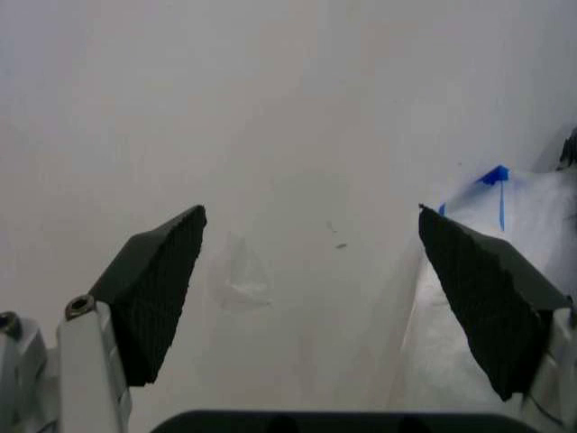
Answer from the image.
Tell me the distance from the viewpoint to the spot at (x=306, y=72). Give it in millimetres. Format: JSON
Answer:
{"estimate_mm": 320}
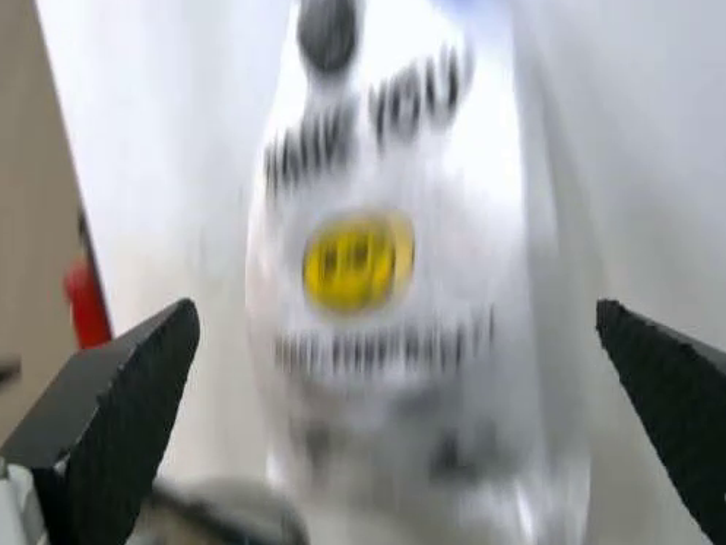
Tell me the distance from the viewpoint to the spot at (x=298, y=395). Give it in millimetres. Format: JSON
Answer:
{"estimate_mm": 460}
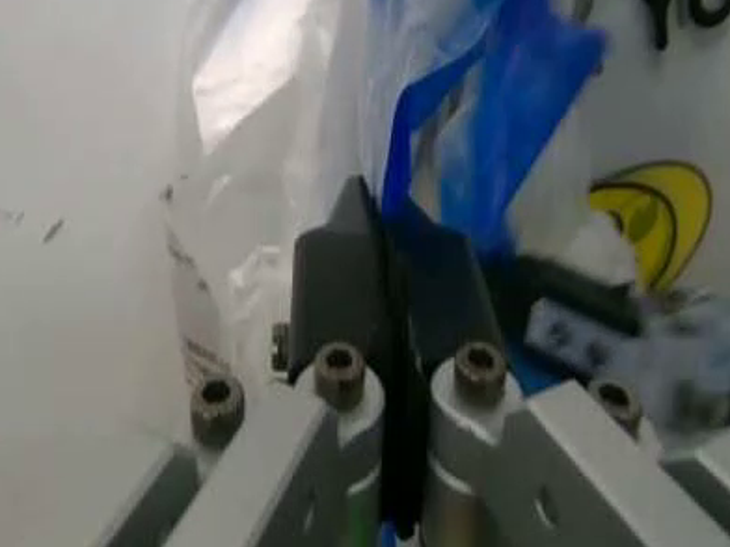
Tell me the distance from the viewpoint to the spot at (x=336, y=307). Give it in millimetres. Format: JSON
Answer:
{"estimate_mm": 107}
